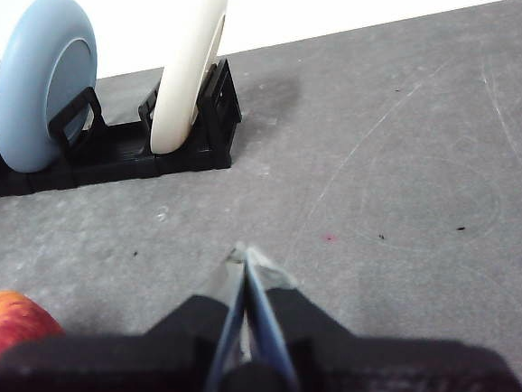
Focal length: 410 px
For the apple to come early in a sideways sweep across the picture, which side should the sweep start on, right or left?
left
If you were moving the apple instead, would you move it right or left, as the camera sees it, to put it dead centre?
right
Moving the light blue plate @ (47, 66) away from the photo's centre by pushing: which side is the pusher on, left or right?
right
